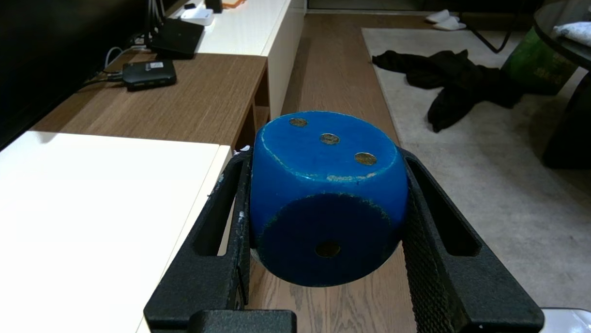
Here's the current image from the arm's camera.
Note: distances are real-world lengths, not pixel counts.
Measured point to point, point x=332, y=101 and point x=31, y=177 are 118 cm apart.
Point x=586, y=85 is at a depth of 91 cm.
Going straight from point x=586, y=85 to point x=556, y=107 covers 58 cm.
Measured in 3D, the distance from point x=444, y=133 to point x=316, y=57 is 87 cm.
